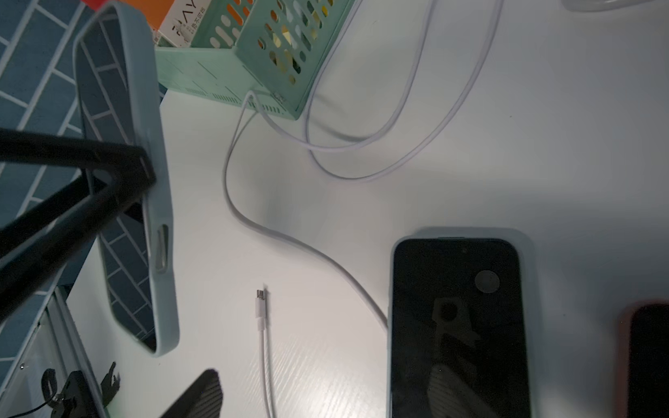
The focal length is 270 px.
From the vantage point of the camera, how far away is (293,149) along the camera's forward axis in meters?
0.283

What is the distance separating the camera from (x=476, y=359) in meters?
0.156

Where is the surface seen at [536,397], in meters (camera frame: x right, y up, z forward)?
(0.104, -0.092, 0.146)

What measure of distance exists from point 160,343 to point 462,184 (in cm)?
20.1

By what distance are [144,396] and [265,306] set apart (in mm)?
190

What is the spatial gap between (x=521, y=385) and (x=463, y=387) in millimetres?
93

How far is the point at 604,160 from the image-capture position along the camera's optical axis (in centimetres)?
16.6

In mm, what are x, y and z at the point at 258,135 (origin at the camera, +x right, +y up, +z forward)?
(-89, 79, 316)

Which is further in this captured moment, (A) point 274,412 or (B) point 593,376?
(A) point 274,412

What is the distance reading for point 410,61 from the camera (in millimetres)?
249

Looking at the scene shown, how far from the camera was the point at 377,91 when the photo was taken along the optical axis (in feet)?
0.839

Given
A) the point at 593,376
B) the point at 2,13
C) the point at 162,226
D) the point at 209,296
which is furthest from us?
the point at 2,13

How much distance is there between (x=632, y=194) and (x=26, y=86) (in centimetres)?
65.8

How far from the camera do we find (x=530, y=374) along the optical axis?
15.0 cm

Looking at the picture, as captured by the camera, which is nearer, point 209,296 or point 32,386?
point 209,296

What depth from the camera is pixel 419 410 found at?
15.9 centimetres

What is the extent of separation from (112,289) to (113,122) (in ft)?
0.296

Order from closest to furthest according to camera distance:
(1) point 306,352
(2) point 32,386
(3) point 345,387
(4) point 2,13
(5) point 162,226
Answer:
(5) point 162,226, (3) point 345,387, (1) point 306,352, (4) point 2,13, (2) point 32,386

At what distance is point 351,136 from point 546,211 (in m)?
0.152

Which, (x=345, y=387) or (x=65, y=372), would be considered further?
(x=65, y=372)

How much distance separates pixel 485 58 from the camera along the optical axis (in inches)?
8.60

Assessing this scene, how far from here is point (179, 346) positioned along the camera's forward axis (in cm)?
27.7

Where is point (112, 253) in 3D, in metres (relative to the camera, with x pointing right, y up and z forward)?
(-0.122, -0.023, 0.140)
